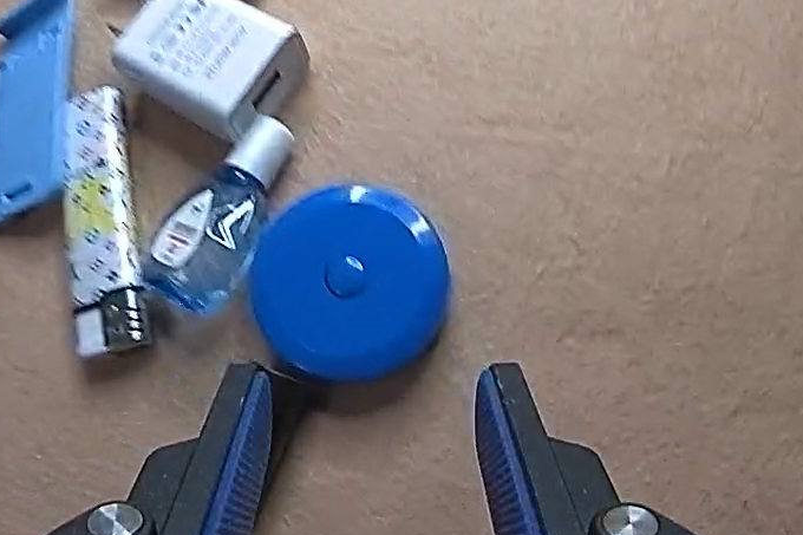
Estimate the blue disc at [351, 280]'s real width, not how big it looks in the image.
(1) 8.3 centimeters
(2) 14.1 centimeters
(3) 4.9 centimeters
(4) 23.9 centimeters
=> 3
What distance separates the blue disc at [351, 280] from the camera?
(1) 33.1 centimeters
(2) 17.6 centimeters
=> 2
